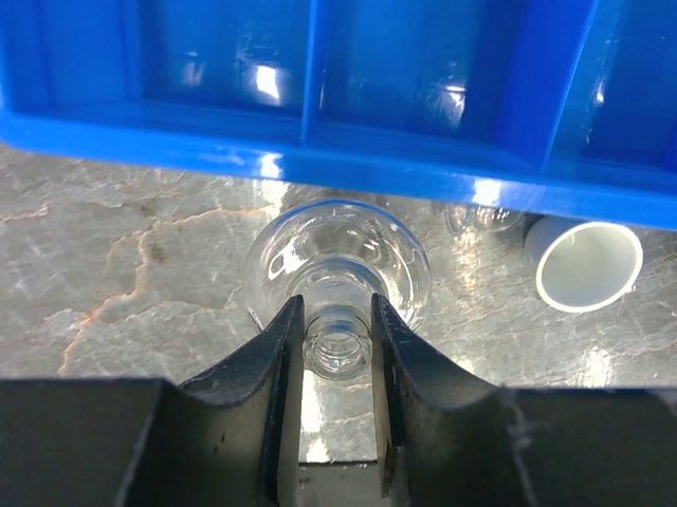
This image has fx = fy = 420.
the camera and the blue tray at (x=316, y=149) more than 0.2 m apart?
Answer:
No.
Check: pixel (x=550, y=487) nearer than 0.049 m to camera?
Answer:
Yes.
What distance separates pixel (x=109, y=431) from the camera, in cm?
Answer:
3.2 cm.
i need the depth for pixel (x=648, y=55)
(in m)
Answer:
0.177 m.
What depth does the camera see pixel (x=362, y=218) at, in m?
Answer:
0.167 m.
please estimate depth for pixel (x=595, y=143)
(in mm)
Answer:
191 mm.
